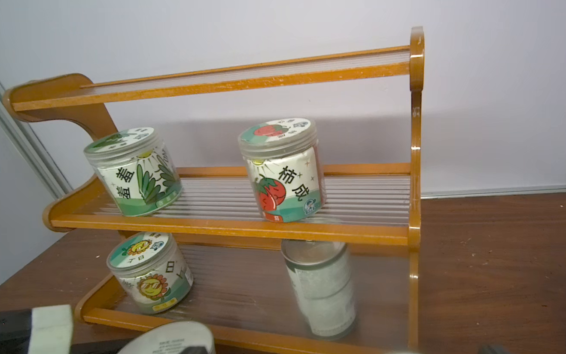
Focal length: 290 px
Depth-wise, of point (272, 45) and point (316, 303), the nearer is point (316, 303).
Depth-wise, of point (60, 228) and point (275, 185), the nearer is point (275, 185).
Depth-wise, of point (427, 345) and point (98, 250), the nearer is point (427, 345).
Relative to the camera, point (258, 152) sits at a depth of eleven inches.
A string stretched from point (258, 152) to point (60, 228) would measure thirteen inches.
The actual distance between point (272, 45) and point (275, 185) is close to thirteen inches.
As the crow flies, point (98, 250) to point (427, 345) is twenty-six inches.
